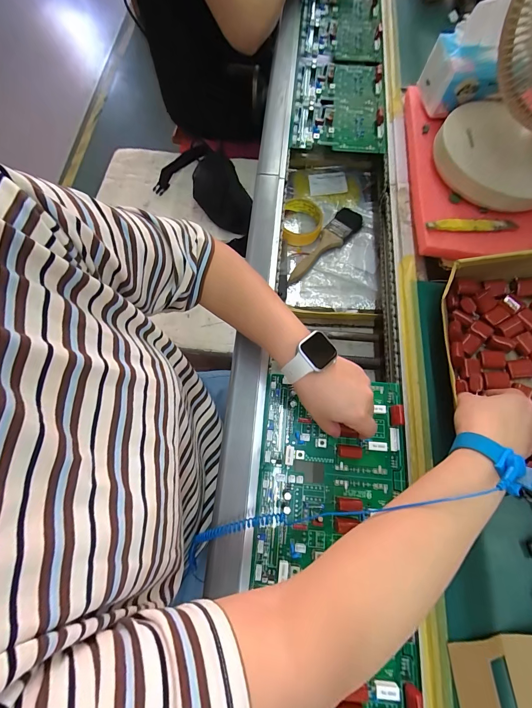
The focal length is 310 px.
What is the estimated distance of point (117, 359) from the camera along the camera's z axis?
0.809 feet

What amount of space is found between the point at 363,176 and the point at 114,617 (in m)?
0.753

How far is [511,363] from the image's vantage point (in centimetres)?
37.9

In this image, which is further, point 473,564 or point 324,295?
point 324,295

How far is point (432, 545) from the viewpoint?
222 millimetres

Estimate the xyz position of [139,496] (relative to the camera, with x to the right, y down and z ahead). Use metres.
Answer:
(-0.096, 0.108, 0.232)

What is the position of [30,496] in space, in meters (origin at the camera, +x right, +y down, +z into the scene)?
(-0.140, 0.085, 0.181)

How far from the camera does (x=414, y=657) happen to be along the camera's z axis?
31.4 cm

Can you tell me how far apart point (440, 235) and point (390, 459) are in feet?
1.030

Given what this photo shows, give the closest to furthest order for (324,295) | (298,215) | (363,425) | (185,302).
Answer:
(363,425), (185,302), (324,295), (298,215)

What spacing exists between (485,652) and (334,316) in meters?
0.435

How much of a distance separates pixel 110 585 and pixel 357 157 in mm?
741

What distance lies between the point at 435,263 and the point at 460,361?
5.99 inches

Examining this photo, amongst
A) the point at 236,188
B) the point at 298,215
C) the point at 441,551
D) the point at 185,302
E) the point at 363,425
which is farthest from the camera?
the point at 236,188

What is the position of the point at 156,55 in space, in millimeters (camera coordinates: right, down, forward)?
(-259, -706, 723)

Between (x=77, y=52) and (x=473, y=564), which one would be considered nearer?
(x=473, y=564)

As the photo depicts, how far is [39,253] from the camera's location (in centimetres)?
20.6

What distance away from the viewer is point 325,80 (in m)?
0.575

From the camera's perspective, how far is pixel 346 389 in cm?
31.3

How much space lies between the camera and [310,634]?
0.200 m

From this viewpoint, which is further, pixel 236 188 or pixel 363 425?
pixel 236 188

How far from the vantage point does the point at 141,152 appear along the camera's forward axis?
32.52 inches

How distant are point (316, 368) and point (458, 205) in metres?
0.364
